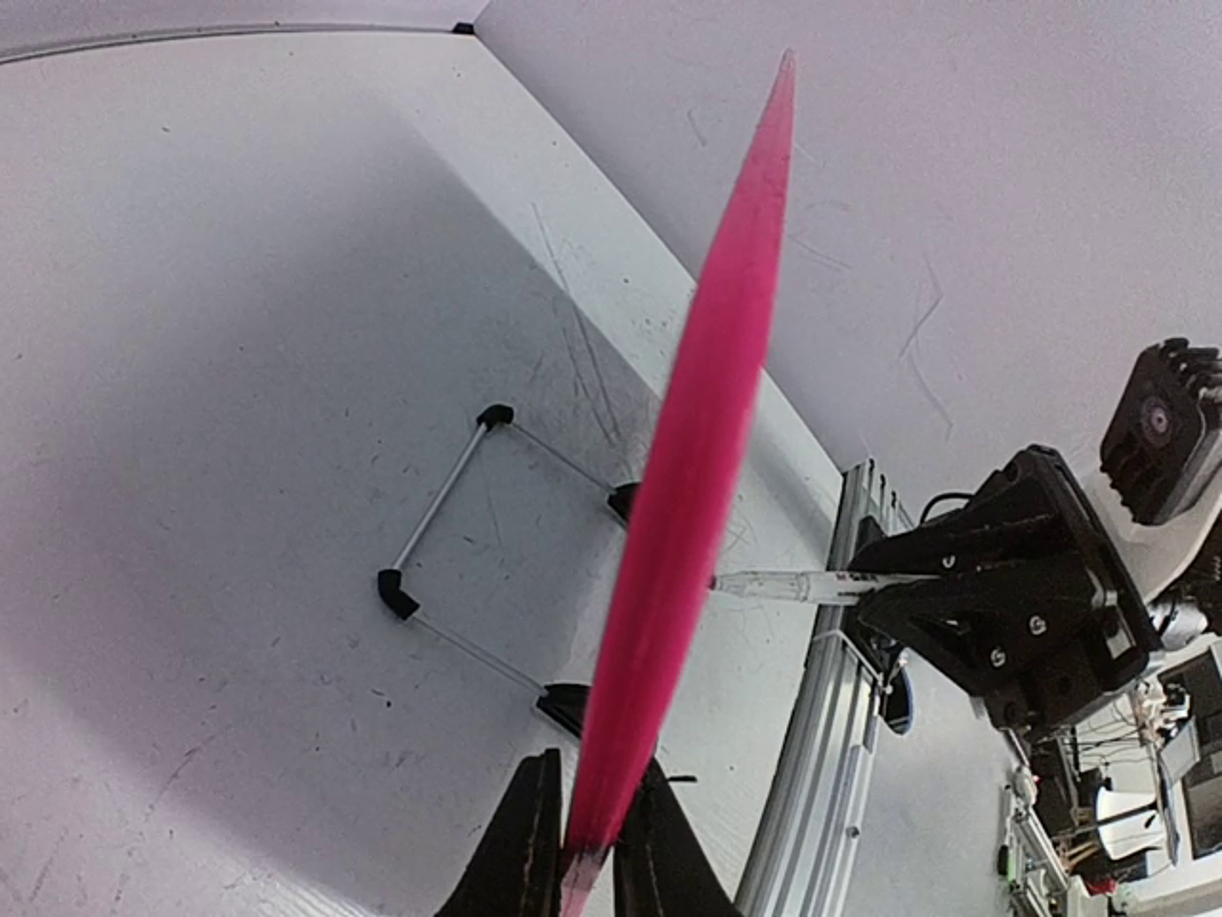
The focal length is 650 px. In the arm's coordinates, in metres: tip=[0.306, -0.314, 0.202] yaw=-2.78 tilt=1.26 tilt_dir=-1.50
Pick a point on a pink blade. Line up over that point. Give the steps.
Pink blade: pixel (680, 511)
Spot straight below the gripper: (274, 821)
Offset right in the picture ≈ -0.042 m, after correcting for the viewing angle (in raw pixels, the point is right of the landing spot)
Offset up in the picture ≈ 0.002 m
Picture right, in the arm's axes = (cos(yaw), sin(yaw)) = (cos(-2.78), sin(-2.78)) = (-0.935, -0.354)
Picture up, in the arm's axes = (-sin(yaw), cos(yaw)) = (0.354, -0.935)
Move = offset right × picture right + offset up × picture up = -0.042 × (-0.935, -0.354) + 0.002 × (0.354, -0.935) = (0.040, 0.013) m
New position = tip + move = (0.306, -0.314) + (0.040, 0.013) = (0.346, -0.301) m
Distance to move = √(0.040² + 0.013²) = 0.042 m
Lined up before the move (within 0.02 m)? 0.042 ≥ 0.02, so no
